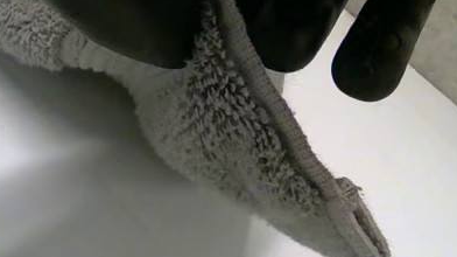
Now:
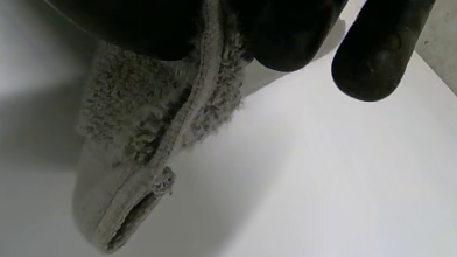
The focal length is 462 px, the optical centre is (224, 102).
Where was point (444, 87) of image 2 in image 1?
out of view
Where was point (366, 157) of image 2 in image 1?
out of view
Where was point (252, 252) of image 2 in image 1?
out of view
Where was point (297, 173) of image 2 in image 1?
out of view
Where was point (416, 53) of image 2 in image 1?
out of view
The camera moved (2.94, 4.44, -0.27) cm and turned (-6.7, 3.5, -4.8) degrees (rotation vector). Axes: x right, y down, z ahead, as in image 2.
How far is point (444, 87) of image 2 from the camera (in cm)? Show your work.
Match in image 1: out of view, so can't triangulate
Depth: about 60.5 cm
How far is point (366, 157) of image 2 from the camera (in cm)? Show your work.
Match in image 1: out of view, so can't triangulate
Depth: about 30.7 cm
